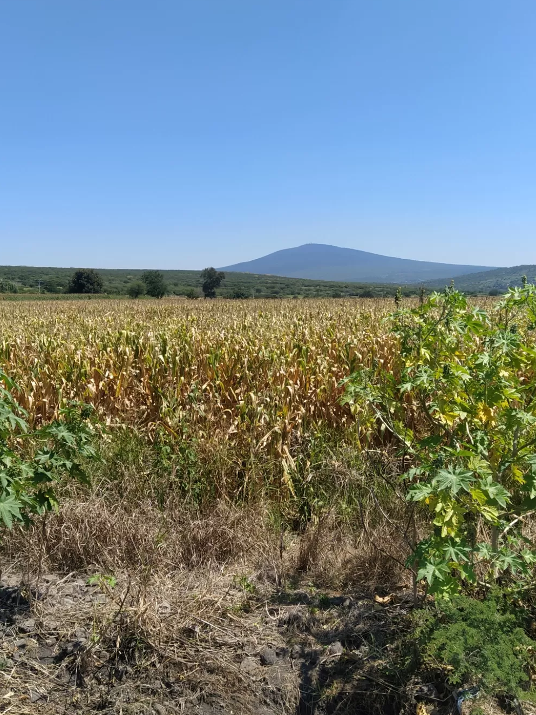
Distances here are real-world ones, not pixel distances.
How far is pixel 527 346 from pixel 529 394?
0.43 meters

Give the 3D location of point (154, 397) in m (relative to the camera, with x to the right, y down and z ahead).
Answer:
(-1.20, 0.42, 5.72)

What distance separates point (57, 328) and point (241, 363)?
593cm

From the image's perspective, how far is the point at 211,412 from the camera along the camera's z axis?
518 centimetres

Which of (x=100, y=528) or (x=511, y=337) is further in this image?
(x=100, y=528)

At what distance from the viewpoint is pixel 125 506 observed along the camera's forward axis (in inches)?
156

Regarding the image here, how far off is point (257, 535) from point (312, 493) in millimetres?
685

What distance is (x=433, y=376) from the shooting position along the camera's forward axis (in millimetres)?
2747

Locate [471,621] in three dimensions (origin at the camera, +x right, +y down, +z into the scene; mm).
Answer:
(929, 1208, 2514)

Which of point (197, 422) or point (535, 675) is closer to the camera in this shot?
point (535, 675)

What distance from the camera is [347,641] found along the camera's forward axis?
281cm

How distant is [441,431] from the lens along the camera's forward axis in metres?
3.25

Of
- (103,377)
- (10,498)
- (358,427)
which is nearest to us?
(10,498)

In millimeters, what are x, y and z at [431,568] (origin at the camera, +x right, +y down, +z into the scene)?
(646, 842, 2185)

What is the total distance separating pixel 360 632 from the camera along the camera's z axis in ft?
9.30

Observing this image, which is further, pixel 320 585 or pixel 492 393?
pixel 320 585

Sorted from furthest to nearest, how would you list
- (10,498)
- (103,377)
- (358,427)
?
(103,377) → (358,427) → (10,498)

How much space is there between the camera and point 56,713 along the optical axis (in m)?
2.42

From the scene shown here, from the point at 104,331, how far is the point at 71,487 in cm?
547

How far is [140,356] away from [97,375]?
2.02 feet

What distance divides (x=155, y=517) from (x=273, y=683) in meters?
1.54

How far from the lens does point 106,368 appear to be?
6148 mm

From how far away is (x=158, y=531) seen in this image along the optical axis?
368 cm
